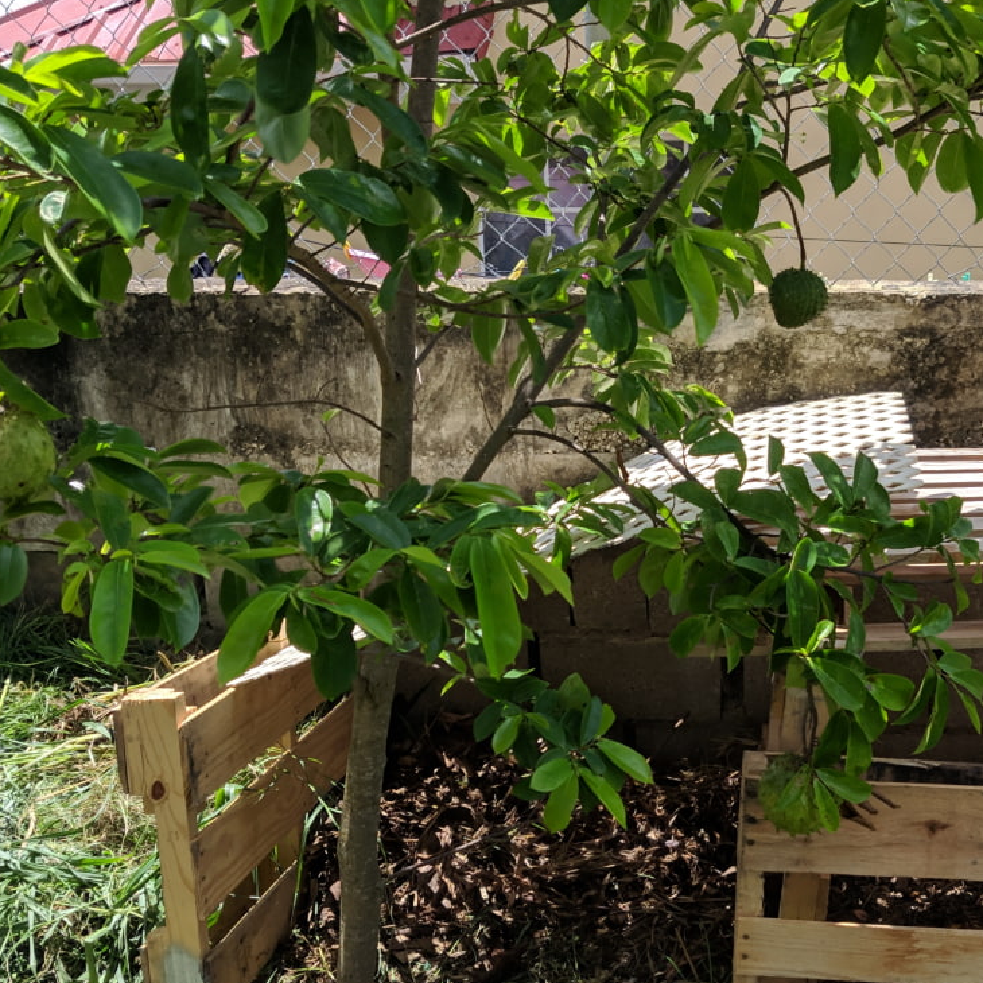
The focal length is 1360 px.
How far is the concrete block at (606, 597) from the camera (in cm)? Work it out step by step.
Endpoints: (609, 549), (609, 634)
Real span: about 21.7 cm
Apparent span = 634 - 549 = 85 px
Distance = focal length * real span / apparent span = 1360 * 21.7 / 85 = 347.2 cm
